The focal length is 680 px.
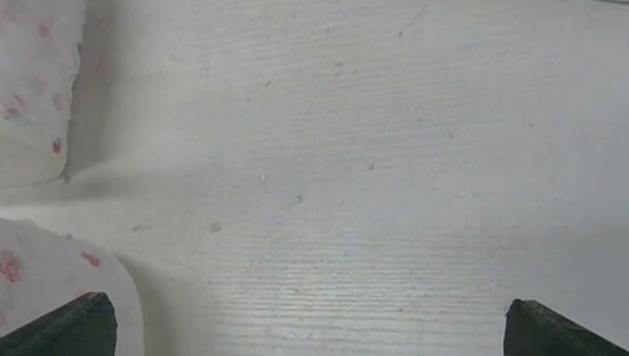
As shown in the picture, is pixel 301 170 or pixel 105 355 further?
pixel 301 170

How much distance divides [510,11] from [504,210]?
9.8 cm

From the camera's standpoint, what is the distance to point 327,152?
0.330m

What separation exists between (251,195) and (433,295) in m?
0.101

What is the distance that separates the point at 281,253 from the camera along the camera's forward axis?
32.0 cm

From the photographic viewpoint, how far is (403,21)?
34.0 centimetres

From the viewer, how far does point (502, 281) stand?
28.8cm

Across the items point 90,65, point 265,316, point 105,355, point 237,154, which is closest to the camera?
point 105,355

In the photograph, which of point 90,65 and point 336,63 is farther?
point 90,65

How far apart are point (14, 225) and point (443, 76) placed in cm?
20.0

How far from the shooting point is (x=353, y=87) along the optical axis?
337 millimetres

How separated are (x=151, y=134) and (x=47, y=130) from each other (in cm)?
5.5

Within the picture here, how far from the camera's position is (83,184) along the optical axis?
36.4cm

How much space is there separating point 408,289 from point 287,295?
5.6 centimetres

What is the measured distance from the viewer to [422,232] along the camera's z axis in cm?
30.4

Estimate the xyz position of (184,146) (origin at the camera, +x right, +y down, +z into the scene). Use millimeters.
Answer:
(-67, -16, 354)

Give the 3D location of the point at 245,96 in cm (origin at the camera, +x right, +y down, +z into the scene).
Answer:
(-3.5, -4.1, 35.3)

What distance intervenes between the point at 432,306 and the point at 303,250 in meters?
0.065

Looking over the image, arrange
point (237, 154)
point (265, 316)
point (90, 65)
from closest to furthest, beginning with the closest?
1. point (265, 316)
2. point (237, 154)
3. point (90, 65)

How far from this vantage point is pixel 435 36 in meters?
0.333

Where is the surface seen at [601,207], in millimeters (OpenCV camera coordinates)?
(121, 13, 286)

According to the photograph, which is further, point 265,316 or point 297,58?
point 297,58

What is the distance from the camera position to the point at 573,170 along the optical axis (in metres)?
0.294
